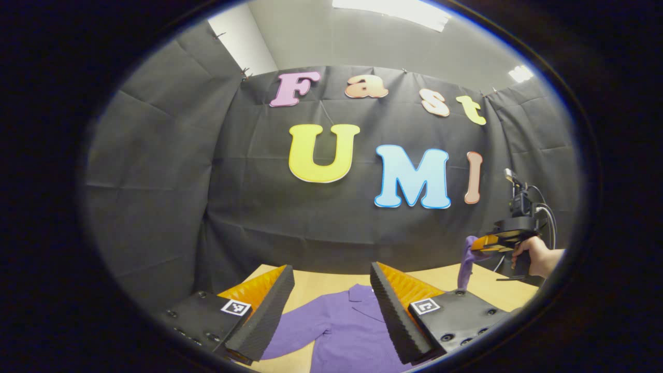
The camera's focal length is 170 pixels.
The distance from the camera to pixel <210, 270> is 29.4 inches.
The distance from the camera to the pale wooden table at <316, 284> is 22.0 inches.
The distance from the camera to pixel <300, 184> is 29.7 inches.
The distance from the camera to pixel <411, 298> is 2.9 inches.
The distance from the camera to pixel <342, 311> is 15.0 inches.
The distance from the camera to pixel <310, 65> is 42.1 inches.
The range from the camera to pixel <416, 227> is 27.2 inches.
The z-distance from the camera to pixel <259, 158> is 31.8 inches.
